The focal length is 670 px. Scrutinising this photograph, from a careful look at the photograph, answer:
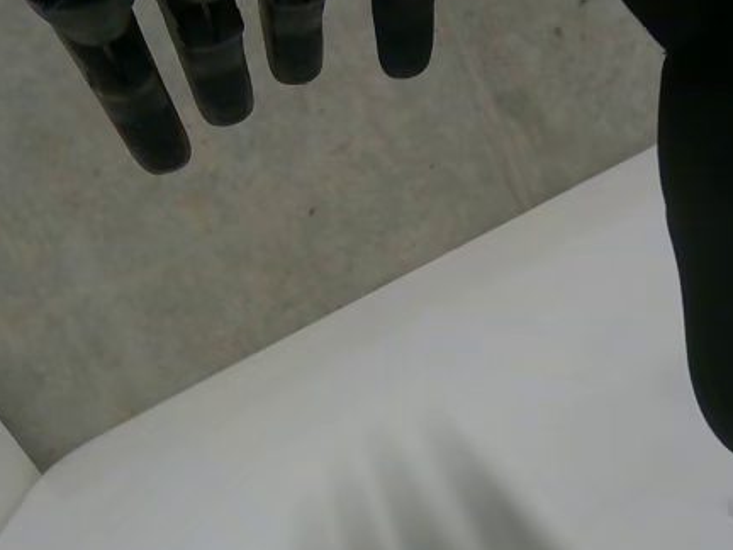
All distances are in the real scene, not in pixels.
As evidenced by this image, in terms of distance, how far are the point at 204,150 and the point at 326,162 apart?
0.115m

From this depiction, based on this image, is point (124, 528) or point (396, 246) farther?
point (396, 246)

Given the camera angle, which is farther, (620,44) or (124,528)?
(620,44)

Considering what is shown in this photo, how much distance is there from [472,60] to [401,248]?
0.202 metres

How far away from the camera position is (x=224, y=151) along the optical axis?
662 millimetres

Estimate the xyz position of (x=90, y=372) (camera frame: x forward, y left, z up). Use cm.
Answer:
(67.9, 27.1, -9.8)

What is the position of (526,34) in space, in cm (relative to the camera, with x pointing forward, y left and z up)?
(68.5, -16.4, 24.4)

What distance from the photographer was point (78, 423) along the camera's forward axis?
0.685 m

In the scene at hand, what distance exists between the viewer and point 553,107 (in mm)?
701

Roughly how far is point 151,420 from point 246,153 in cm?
27.0

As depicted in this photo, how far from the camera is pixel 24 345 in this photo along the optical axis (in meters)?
0.667

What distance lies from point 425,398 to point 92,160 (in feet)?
1.366

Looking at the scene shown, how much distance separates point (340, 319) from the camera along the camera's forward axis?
65.9 cm

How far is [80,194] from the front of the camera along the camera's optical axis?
2.137ft

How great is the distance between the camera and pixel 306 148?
2.206 feet

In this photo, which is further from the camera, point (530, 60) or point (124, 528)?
point (530, 60)

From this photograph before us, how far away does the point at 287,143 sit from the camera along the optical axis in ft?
2.194

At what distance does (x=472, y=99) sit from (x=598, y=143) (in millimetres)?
149

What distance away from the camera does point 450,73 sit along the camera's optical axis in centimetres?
68.1

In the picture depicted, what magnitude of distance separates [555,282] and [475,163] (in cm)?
25.1

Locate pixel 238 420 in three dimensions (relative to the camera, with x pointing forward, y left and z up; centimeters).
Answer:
(53.1, 10.1, -11.5)
